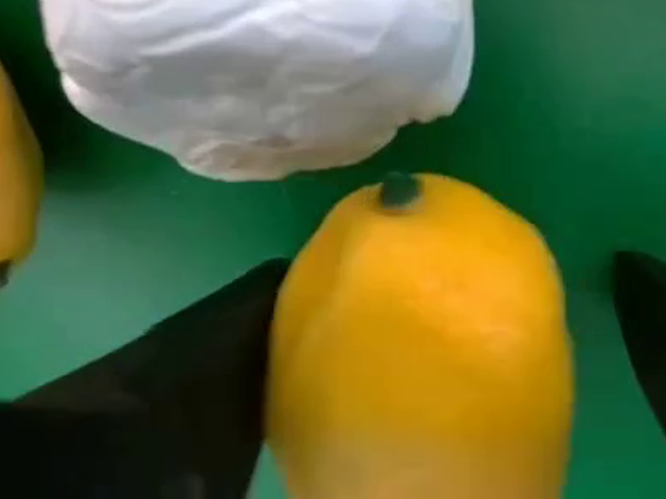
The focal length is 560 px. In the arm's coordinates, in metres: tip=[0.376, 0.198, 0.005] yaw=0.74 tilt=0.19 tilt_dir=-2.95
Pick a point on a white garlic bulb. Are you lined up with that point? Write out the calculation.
White garlic bulb: pixel (257, 21)
Where the gripper would land: (450, 283)
Gap right in the picture ≈ -0.018 m
Gap up in the picture ≈ 0.047 m
Picture right, in the arm's axes = (cos(yaw), sin(yaw)) = (cos(0.74), sin(0.74)) = (0.738, 0.674)
Picture up, in the arm's axes = (-sin(yaw), cos(yaw)) = (-0.674, 0.738)
Move = gap right × picture right + gap up × picture up = -0.018 × (0.738, 0.674) + 0.047 × (-0.674, 0.738) = (-0.045, 0.023) m
Target = tip + move = (0.376, 0.198) + (-0.045, 0.023) = (0.331, 0.221) m
Length of the move = √((-0.045)² + 0.023²) = 0.051 m
Lined up (within 0.02 m)? 0.051 ≥ 0.02, so no
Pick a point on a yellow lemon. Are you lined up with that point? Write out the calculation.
Yellow lemon: pixel (419, 336)
Where the gripper would land: (450, 283)
Gap right in the picture ≈ -0.001 m
Gap up in the picture ≈ 0.011 m (as if seen from straight overhead; perspective puts the point's pixel below the landing spot)
Picture right, in the arm's axes = (cos(yaw), sin(yaw)) = (cos(0.74), sin(0.74)) = (0.738, 0.674)
Picture up, in the arm's axes = (-sin(yaw), cos(yaw)) = (-0.674, 0.738)
Move = gap right × picture right + gap up × picture up = -0.001 × (0.738, 0.674) + 0.011 × (-0.674, 0.738) = (-0.008, 0.007) m
Target = tip + move = (0.376, 0.198) + (-0.008, 0.007) = (0.368, 0.205) m
Length of the move = √((-0.008)² + 0.007²) = 0.011 m
Lined up (within 0.02 m)? 0.011 < 0.02, so yes
